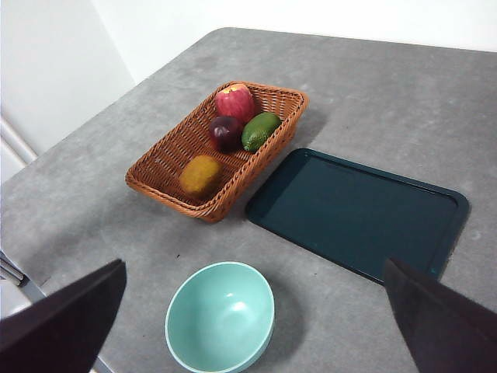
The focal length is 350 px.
What lateral offset do the fingertips have to make up to be aligned with the yellow-brown fruit in m? -> left: 0.082 metres
From the tips of the fingers, how far forward along the approach axis is the yellow-brown fruit in m? -> ~0.396 metres
